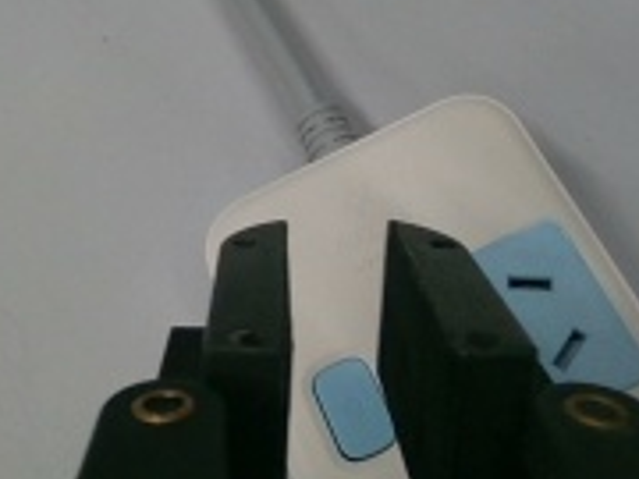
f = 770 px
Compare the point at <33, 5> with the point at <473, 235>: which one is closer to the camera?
The point at <473, 235>.
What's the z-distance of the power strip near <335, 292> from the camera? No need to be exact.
Approximately 151 mm.
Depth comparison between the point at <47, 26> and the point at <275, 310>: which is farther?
The point at <47, 26>.
